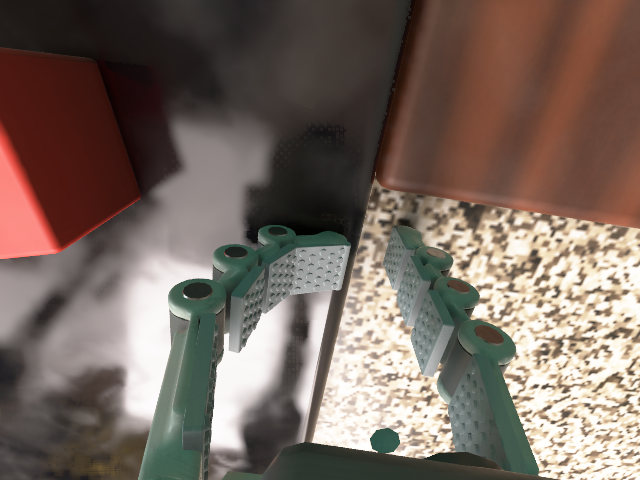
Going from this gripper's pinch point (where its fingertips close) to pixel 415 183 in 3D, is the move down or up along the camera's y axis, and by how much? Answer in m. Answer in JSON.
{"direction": "up", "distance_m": 0.030}

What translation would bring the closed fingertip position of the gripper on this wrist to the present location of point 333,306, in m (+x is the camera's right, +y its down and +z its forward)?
(-0.004, 0.025, 0.011)

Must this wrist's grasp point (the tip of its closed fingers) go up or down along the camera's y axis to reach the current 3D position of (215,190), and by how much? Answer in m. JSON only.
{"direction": "up", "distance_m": 0.027}

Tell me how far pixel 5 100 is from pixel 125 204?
0.048m

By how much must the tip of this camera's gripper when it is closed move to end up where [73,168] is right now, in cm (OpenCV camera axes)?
(-8.3, -2.8, -5.1)

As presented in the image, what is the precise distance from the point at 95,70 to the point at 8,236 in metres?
0.062

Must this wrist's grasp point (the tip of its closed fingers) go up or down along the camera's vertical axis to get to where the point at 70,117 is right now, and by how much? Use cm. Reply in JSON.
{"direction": "up", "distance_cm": 4.3}

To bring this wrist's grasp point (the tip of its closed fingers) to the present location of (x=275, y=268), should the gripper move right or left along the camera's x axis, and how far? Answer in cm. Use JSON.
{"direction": "left", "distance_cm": 2.6}

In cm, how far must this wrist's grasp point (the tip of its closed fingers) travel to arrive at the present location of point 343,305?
3.0

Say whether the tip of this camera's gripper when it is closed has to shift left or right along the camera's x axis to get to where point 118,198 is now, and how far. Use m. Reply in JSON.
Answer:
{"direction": "left", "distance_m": 0.082}

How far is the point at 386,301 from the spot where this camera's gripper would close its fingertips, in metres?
0.048

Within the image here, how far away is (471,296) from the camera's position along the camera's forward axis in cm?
11.1

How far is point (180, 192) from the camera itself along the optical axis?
13.5cm

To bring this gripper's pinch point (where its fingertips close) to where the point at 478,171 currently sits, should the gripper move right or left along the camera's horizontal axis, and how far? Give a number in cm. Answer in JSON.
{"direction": "right", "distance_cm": 5.4}

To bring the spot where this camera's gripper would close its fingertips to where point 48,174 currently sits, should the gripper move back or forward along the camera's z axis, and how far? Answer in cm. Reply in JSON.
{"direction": "back", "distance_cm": 6.1}

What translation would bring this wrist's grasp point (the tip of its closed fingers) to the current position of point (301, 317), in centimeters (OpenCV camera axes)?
(-2.0, 3.1, 1.3)

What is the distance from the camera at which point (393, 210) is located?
0.159 m

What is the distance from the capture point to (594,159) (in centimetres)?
13.6

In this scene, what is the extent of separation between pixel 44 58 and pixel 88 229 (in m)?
0.048

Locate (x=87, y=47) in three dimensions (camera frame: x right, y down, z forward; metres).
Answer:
(-0.078, -0.065, 0.113)
